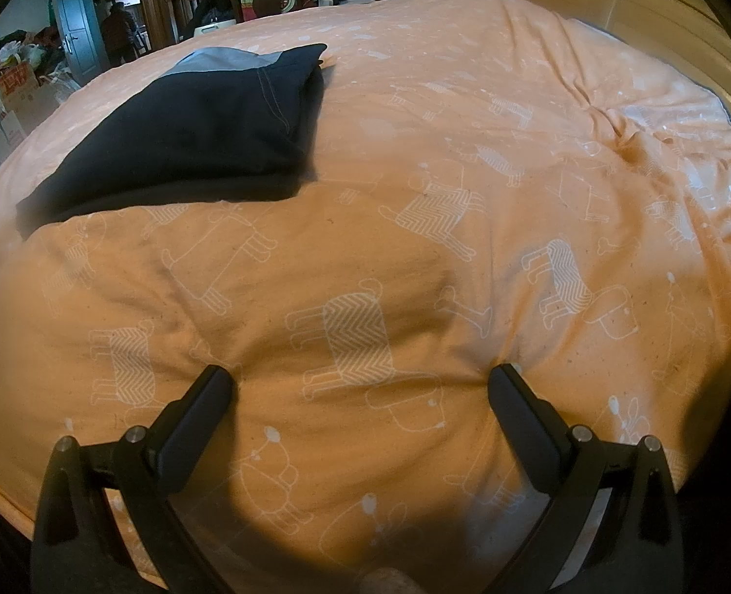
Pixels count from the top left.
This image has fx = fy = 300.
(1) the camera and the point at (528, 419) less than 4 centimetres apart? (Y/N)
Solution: N
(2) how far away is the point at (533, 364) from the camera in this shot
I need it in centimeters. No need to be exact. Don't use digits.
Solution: ten centimetres
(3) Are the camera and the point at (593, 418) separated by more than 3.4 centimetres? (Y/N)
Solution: Y
